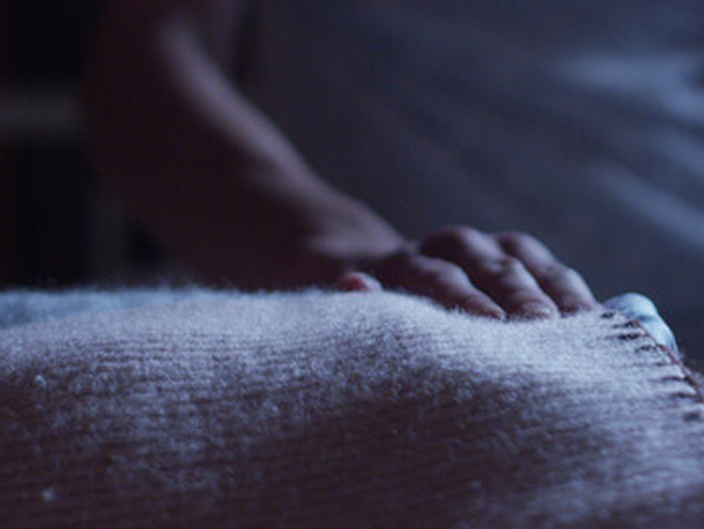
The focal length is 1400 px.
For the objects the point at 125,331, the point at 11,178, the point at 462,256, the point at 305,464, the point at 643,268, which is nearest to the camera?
the point at 305,464

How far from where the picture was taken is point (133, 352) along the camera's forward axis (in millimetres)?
512

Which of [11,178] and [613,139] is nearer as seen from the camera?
[613,139]

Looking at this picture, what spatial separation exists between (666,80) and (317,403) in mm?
644

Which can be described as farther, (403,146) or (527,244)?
(403,146)

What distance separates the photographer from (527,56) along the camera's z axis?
1.03 m

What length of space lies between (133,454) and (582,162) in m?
0.62

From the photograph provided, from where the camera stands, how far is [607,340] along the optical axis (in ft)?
1.64

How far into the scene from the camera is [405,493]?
0.43m

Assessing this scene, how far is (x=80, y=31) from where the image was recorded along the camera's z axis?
3.02 m

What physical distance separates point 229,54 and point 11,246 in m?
2.20

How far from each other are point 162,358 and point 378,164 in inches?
20.8

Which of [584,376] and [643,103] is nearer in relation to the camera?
[584,376]

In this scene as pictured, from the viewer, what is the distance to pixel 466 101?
1029 mm

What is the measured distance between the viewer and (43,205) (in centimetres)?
294

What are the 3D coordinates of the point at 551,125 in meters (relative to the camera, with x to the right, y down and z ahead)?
(0.15, -0.10, 1.02)

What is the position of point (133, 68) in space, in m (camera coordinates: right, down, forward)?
(-0.14, -0.13, 0.97)

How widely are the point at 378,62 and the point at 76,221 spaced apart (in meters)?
1.82

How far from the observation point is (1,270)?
322 cm

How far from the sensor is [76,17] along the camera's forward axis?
9.91 feet

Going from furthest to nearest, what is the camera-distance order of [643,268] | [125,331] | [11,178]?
[11,178]
[643,268]
[125,331]

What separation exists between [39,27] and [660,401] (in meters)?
2.80

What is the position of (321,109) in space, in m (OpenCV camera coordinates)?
(-0.02, -0.11, 1.05)
